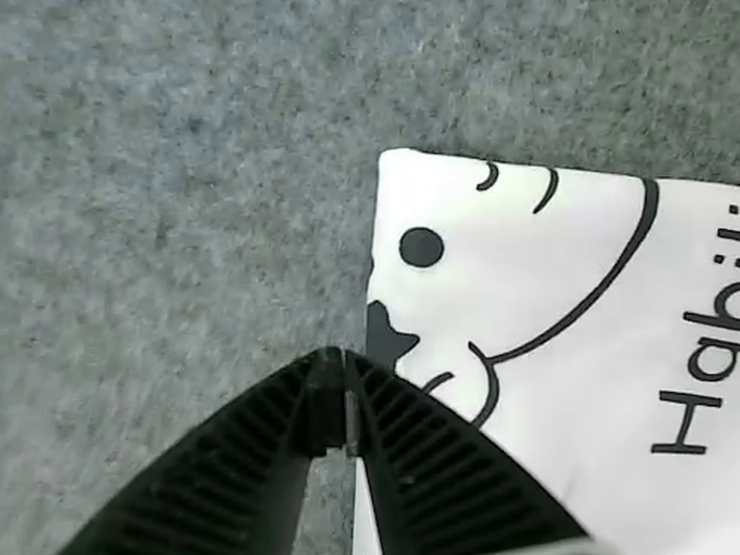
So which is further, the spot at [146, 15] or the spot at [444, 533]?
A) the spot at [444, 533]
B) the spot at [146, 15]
B
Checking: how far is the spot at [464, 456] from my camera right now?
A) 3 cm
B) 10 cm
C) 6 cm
B
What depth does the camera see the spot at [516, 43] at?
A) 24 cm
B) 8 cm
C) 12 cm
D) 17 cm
D
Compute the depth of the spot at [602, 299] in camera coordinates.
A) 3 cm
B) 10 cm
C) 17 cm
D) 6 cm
C
